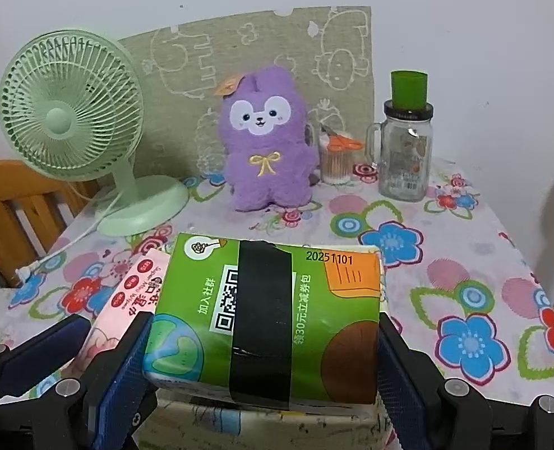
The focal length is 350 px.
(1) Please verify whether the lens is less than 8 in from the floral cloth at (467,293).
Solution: No.
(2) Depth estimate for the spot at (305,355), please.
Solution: 3.7 in.
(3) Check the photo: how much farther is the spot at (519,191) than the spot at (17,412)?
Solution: 22.2 in.
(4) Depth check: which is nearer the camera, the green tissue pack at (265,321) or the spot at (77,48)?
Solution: The green tissue pack at (265,321).
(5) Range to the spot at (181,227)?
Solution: 20.1 in.
